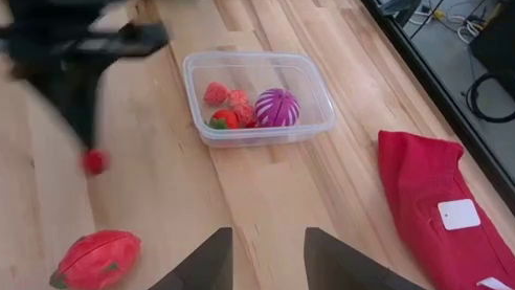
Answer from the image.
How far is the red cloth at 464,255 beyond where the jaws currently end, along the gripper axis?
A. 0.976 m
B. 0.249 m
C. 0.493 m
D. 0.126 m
B
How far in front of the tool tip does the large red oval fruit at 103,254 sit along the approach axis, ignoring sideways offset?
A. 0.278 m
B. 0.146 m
B
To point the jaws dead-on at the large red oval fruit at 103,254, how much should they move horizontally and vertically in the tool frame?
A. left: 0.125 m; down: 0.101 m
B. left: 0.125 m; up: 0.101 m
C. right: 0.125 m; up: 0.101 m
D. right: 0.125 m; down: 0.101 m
A
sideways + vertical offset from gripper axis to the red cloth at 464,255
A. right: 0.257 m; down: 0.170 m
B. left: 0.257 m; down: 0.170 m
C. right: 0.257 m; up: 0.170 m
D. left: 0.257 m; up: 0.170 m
A
